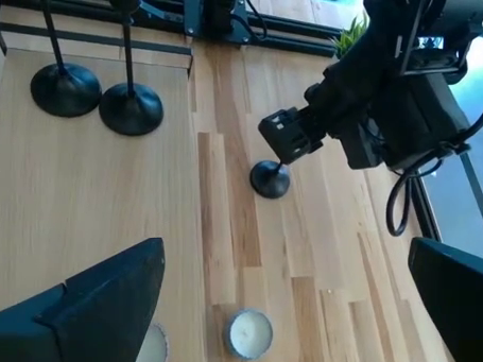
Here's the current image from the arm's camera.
distance camera to the small blue-rimmed candle cup seen at (248, 330): 17.8 inches
grip width for the small blue-rimmed candle cup seen at (248, 330): 2.5 inches
